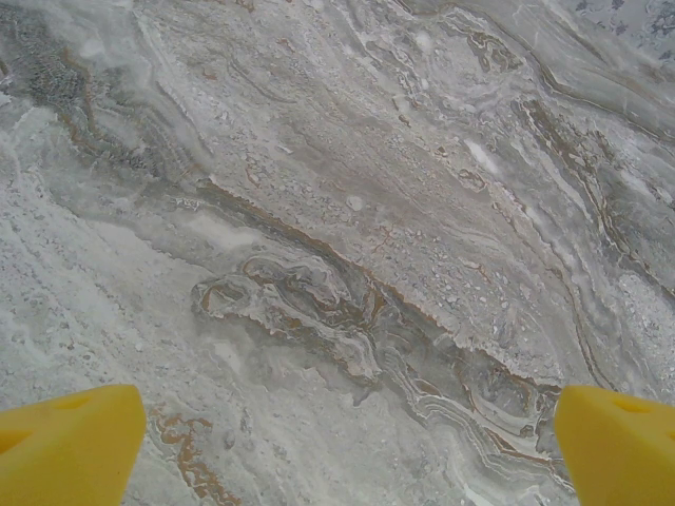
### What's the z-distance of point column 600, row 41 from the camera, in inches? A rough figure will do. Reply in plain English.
Seen from the camera, point column 600, row 41 lies at a depth of 17 inches.

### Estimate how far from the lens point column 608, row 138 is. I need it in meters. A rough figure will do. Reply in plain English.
Seen from the camera, point column 608, row 138 lies at a depth of 0.36 meters.

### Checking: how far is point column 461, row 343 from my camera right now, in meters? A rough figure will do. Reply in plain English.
From where the picture was taken, point column 461, row 343 is about 0.24 meters away.

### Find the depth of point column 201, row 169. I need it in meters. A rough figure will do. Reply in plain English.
Point column 201, row 169 appears at a camera distance of 0.23 meters.

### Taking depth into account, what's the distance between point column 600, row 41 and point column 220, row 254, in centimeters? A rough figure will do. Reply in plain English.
Measured in 3D, the distance from point column 600, row 41 to point column 220, row 254 is 45 centimeters.

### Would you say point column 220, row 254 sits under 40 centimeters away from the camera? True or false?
true

